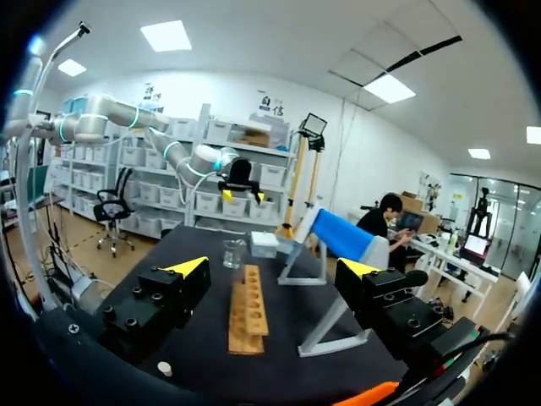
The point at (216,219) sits 224 centimetres from the camera.
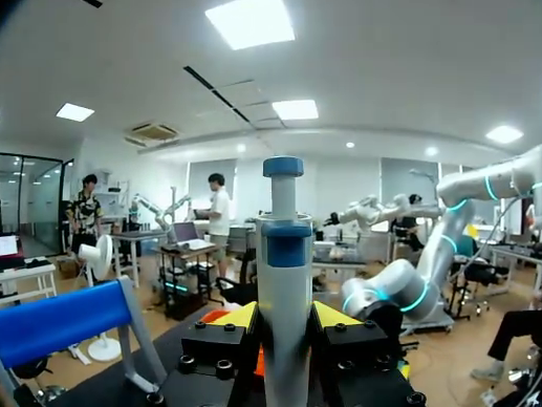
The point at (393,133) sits 329 centimetres from the camera.
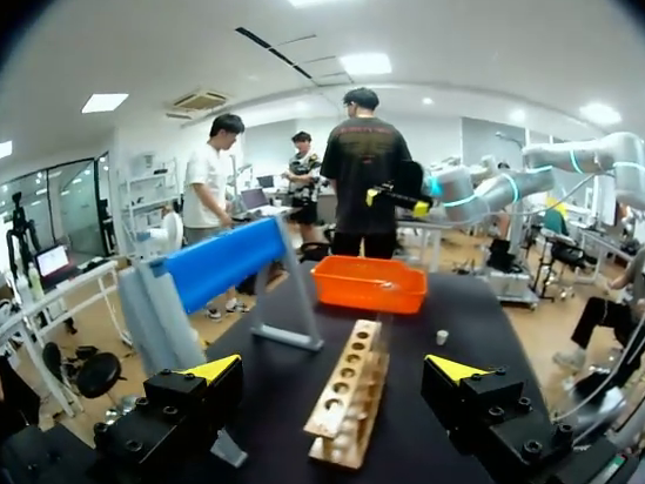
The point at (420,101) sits 374 centimetres from the camera.
